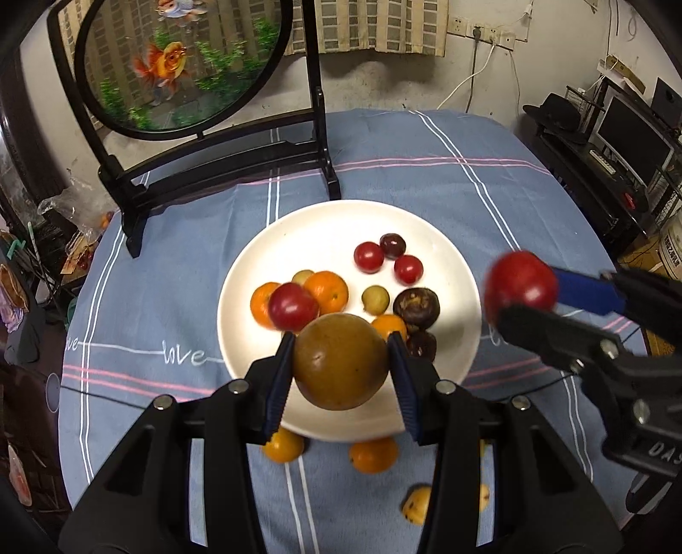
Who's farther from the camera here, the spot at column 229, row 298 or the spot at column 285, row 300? The spot at column 229, row 298
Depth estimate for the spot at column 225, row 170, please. 0.352 m
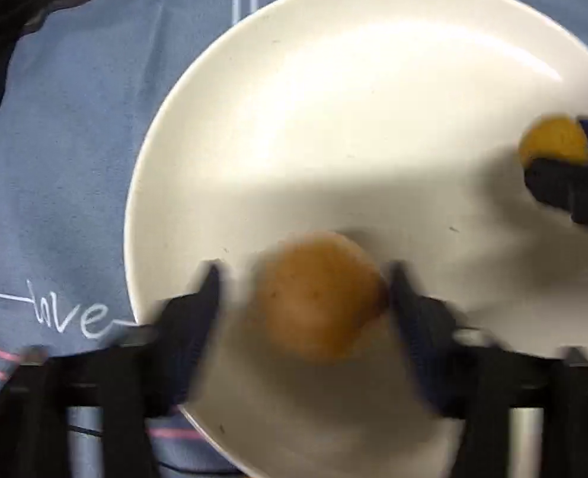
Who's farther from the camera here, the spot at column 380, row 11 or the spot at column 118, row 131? The spot at column 118, row 131
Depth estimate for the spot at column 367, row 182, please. 0.159 m
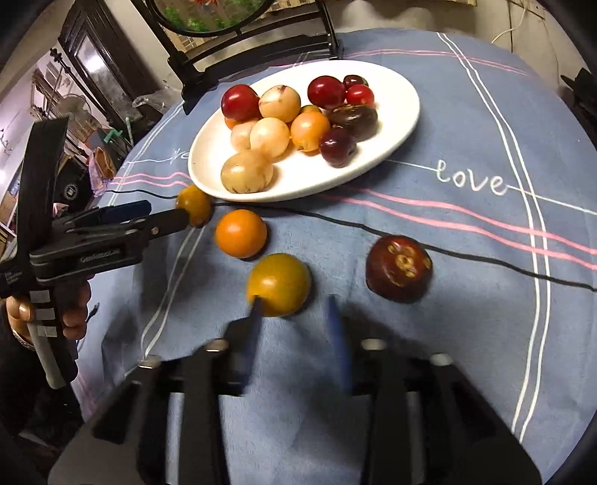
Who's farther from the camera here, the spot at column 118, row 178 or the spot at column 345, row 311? The spot at column 118, row 178
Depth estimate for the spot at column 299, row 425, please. 0.110 m
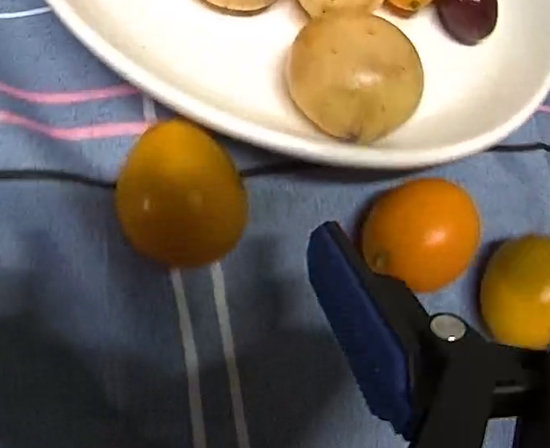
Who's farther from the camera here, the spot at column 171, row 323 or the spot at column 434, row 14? The spot at column 434, row 14
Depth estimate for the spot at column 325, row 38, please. 0.141 m
